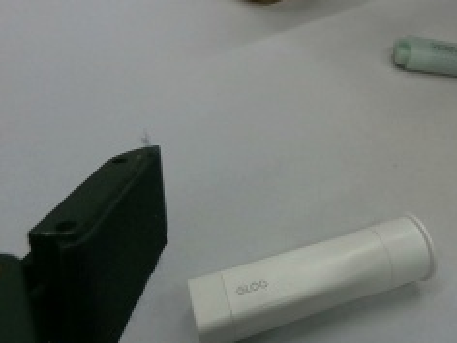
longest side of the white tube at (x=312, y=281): 8.6cm
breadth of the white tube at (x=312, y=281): 2.2cm
